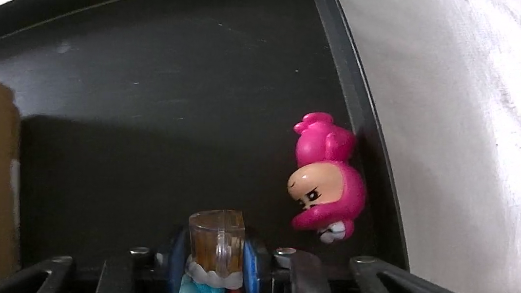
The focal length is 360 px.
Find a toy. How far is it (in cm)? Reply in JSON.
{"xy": [327, 187], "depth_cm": 16.1}
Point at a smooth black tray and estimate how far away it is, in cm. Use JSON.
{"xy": [162, 80], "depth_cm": 22.1}
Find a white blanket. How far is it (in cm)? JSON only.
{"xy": [490, 141], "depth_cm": 17.7}
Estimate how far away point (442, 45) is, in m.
0.205
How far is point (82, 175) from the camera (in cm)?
21.0
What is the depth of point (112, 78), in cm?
22.6
